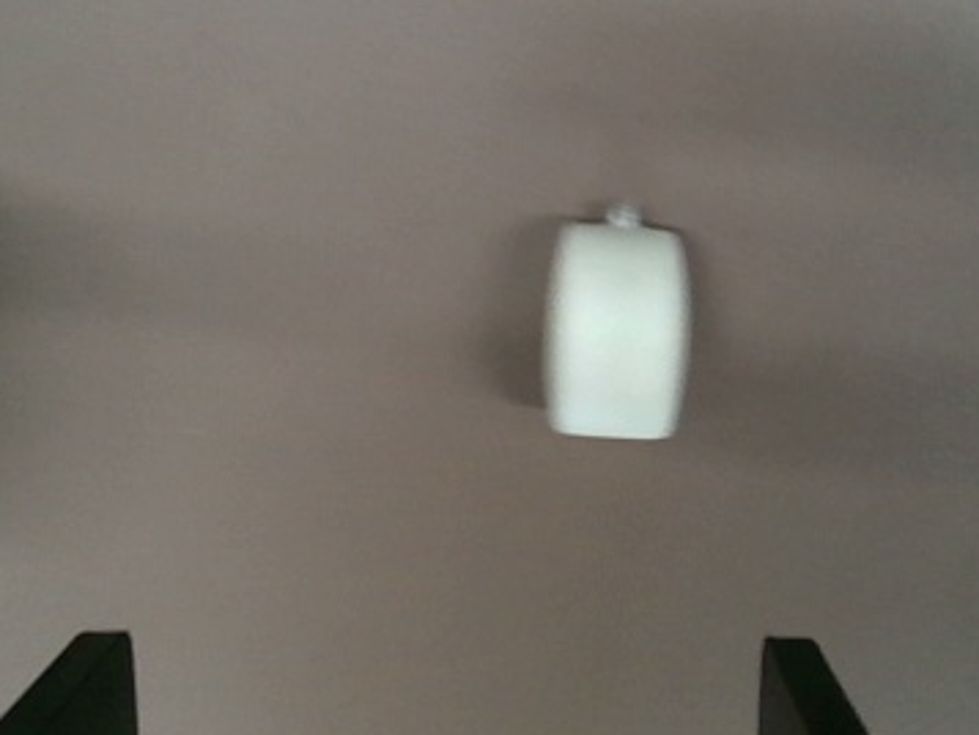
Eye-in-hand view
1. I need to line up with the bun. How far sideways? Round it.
Right by 4 centimeters
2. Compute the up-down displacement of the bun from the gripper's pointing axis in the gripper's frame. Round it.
Up by 4 centimeters
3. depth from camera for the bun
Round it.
29 centimeters
